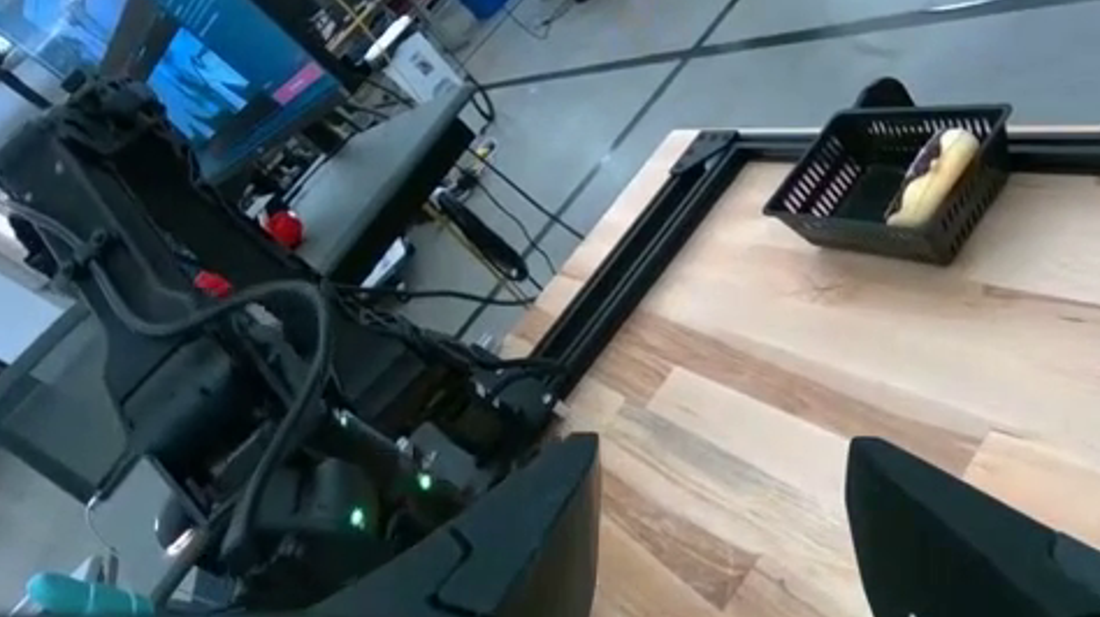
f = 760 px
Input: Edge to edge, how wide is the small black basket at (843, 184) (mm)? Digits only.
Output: 161
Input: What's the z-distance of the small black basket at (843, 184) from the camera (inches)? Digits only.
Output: 24.4
